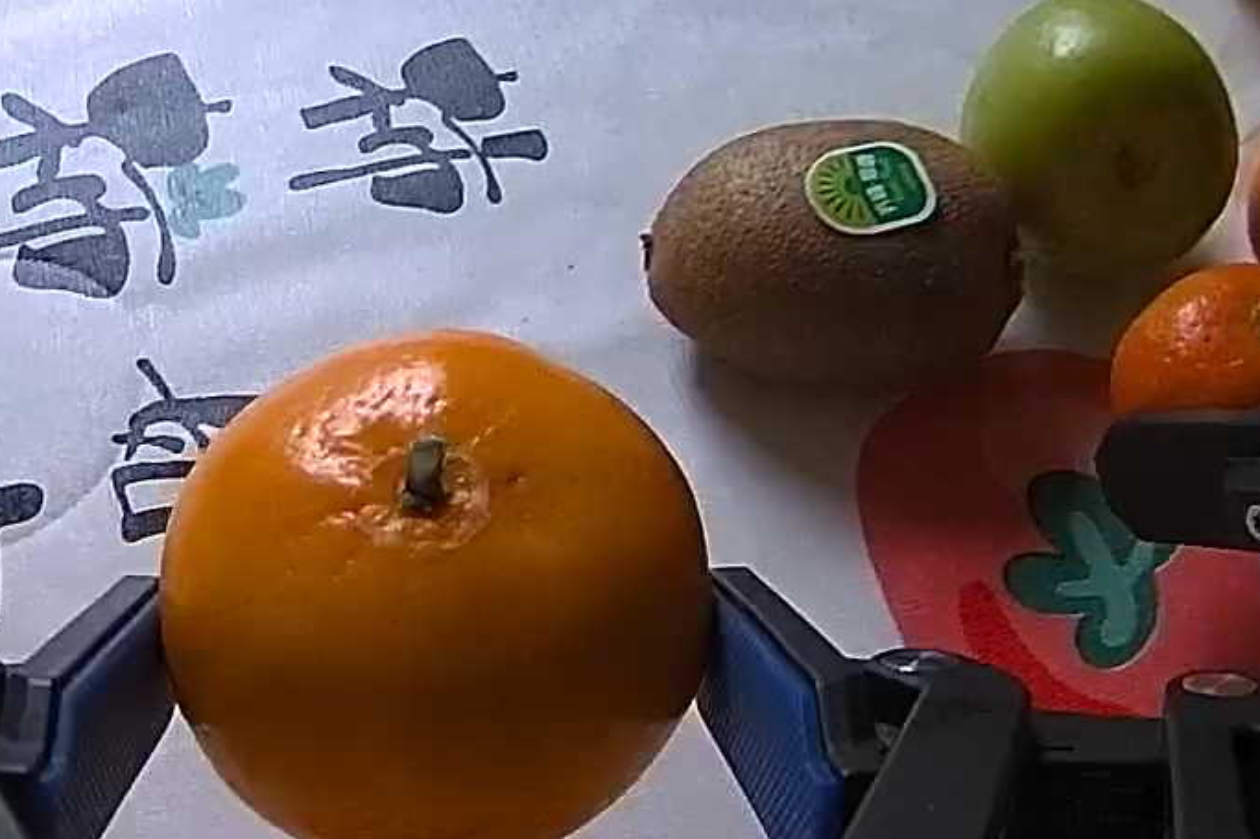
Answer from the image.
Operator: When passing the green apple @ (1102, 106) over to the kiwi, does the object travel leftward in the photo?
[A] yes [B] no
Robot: A
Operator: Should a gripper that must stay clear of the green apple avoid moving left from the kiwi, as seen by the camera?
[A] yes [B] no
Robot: B
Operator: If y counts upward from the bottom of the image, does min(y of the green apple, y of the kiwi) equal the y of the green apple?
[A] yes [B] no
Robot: B
